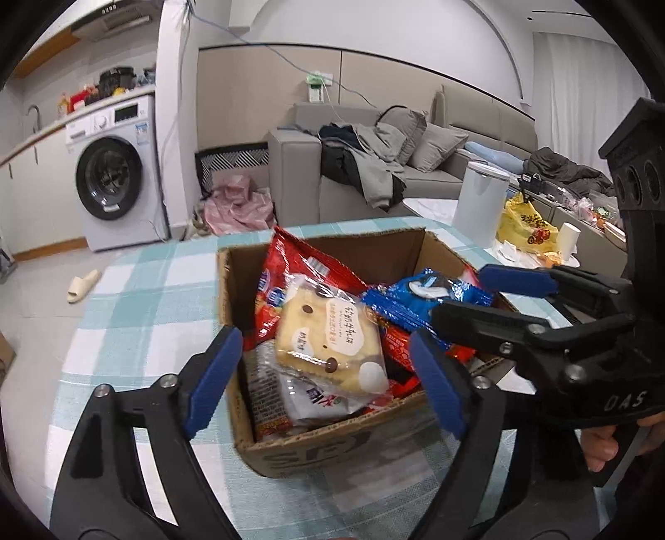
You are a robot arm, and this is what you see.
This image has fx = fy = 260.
what is distance of the blue packet @ (424, 295) to the camera
Measure in cm. -> Approx. 14.9 centimetres
What's the depth of the red snack bag @ (291, 270) in this frame, in cm? -> Approx. 18.8 centimetres
Depth difference? the pale cake packet @ (328, 337) vs. the open cardboard box @ (258, 451). Measure in cm. -> Approx. 5.9 centimetres
Now find how far the red snack bag @ (291, 270) is from the checked blue-and-white tablecloth @ (137, 299). Measure in cm. -> Approx. 25.1 centimetres
How far into the scene is the checked blue-and-white tablecloth @ (137, 299), counting from the camera, in cm? -> Approx. 27.7 centimetres
Find the real distance, not the image one, between the blue packet @ (424, 295) and the open cardboard box @ (258, 451). Measure in cm. -> Approx. 12.5 centimetres
farther from camera: the surface at (264, 117) or the surface at (530, 321)? -> The surface at (264, 117)
Along the viewing direction, how far away is the surface at (455, 180), in cm? -> Approx. 145.3 centimetres
